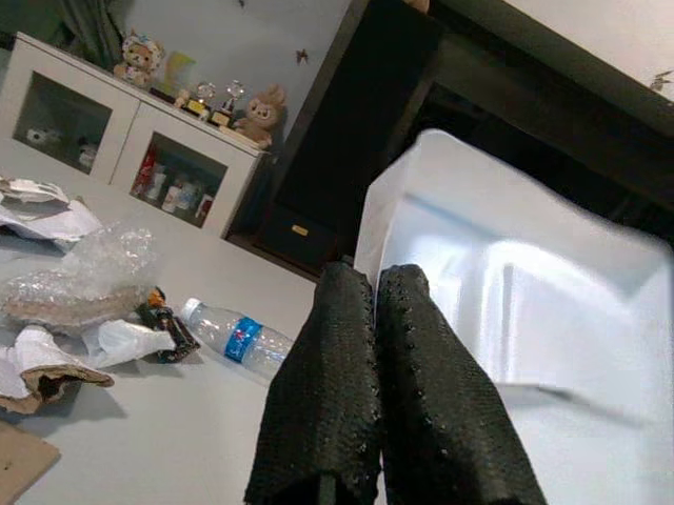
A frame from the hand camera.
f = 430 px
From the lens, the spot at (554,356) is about 0.13 metres away.
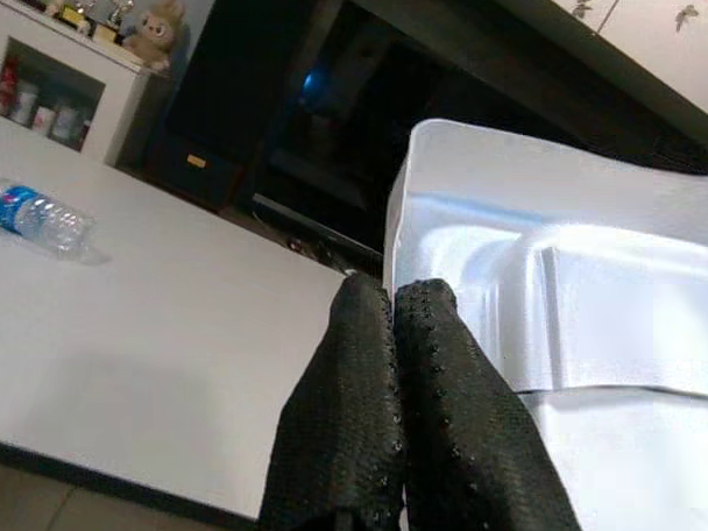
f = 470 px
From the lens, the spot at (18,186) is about 0.49 metres away.
